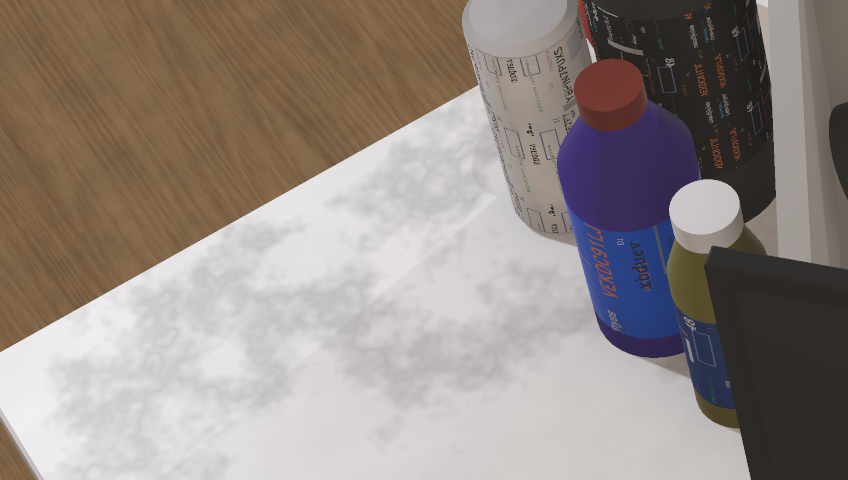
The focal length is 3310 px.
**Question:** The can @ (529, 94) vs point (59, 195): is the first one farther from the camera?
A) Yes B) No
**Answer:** B) No

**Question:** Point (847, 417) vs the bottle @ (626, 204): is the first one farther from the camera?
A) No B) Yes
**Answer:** A) No

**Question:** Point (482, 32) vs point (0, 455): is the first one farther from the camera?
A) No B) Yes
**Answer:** A) No

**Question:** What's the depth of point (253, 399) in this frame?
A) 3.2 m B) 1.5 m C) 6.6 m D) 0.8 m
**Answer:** B) 1.5 m

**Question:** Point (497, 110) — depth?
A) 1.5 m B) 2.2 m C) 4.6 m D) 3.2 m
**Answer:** A) 1.5 m

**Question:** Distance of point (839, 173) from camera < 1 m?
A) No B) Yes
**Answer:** A) No

